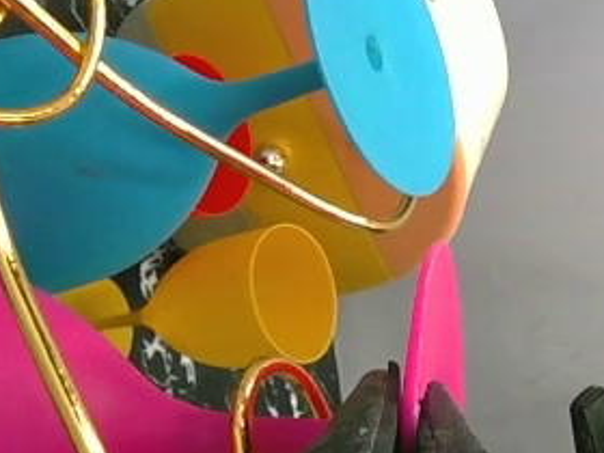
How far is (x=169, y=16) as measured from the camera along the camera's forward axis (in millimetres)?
520

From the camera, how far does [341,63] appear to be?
19.5 cm

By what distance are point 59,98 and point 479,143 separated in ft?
1.438

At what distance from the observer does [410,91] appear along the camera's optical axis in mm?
226

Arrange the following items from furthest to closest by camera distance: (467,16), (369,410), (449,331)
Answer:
1. (467,16)
2. (449,331)
3. (369,410)

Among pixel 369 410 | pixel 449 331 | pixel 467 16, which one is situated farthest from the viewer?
pixel 467 16

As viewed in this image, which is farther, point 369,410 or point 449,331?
point 449,331

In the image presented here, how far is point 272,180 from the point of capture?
190 millimetres

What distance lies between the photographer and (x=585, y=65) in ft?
2.438

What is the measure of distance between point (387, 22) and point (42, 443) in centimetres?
13.2

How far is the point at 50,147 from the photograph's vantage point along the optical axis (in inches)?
9.28

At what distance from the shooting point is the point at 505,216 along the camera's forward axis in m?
0.781

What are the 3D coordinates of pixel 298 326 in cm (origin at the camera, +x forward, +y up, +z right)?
(50.7, -6.0, -0.1)

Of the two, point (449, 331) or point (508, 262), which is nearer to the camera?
point (449, 331)

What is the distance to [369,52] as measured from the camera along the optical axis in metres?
0.213

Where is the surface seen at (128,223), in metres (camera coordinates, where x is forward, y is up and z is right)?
(0.251, 0.001, -0.049)

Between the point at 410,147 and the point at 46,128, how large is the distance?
0.097 m

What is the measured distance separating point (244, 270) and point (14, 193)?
0.719ft

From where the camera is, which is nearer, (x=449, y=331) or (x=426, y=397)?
(x=426, y=397)

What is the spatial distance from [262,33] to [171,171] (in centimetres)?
27.2

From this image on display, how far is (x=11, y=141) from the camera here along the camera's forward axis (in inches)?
9.39

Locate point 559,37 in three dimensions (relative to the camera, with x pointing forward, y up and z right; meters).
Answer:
(0.759, 0.172, 0.236)

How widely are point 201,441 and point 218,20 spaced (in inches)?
14.94
